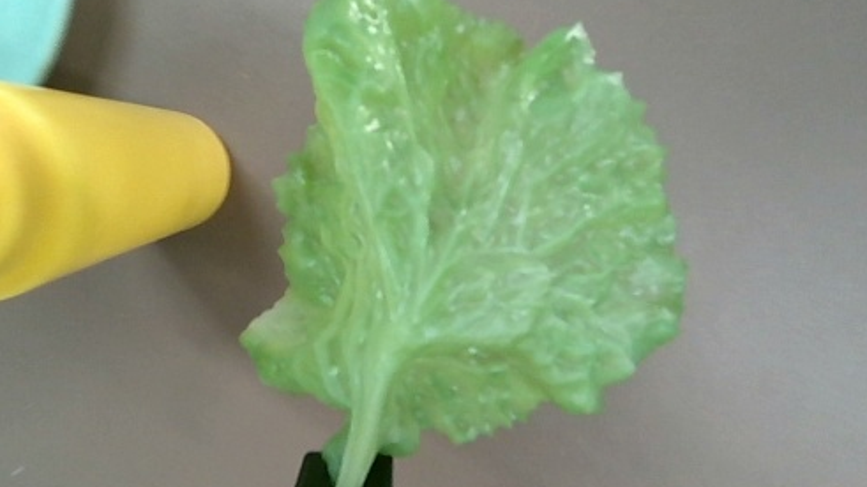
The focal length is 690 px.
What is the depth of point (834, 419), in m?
0.28
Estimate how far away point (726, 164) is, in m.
0.27
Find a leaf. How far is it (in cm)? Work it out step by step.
Position in the image: (472, 228)
Edges: (284, 271), (643, 113)
Span in the image = sqrt((643 - 284)^2 + (271 - 113)^2) = 392 px
Physical span: about 9.2 cm
Depth = focal length * physical span / span in the image = 690 * 9.2 / 392 = 16.2 cm
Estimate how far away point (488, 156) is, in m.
0.15
